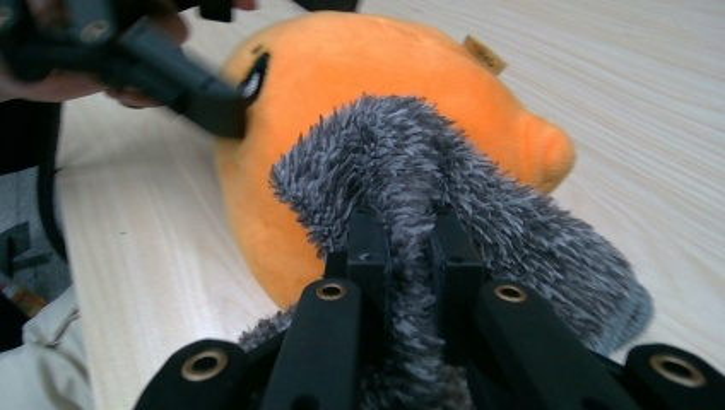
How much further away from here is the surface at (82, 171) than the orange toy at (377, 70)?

14.6 cm

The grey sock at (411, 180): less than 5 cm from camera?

No

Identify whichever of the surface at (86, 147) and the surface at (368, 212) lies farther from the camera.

The surface at (86, 147)

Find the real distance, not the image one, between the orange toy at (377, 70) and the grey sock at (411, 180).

4.8 cm

